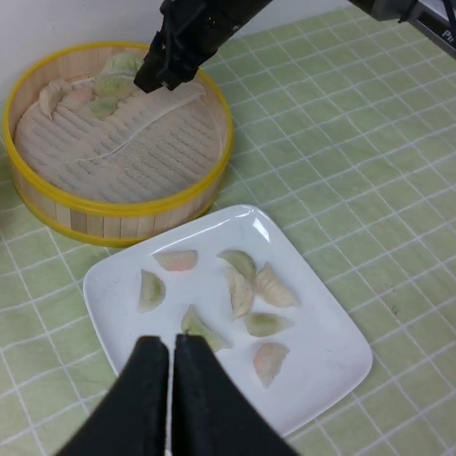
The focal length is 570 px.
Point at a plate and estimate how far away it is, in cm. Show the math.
Location: (327, 363)
Edge pixels: (153, 237), (295, 430)
Apparent span = √((295 - 153)² + (430 - 237)²) = 240 px
Real span ≈ 23.8 cm
Depth = focal length × real span / apparent span = 570 × 23.8 / 240 = 56.5 cm
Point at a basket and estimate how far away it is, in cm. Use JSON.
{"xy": [114, 223], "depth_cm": 59.4}
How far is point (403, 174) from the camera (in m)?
0.725
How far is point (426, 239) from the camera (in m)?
0.672
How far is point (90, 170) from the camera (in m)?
0.652
